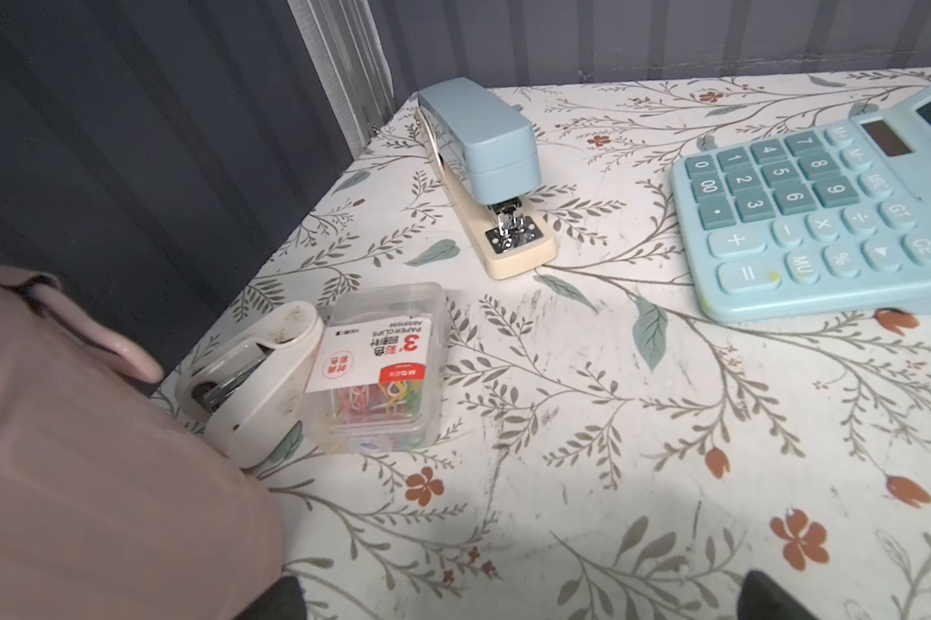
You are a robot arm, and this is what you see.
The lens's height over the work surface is 15.2 cm.
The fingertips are 4.8 cm off the work surface.
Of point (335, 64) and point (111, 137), point (335, 64) is lower.
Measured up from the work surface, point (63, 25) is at 11.7 cm.
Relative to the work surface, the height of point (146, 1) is 11.3 cm.
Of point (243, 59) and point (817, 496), point (243, 59) is higher.
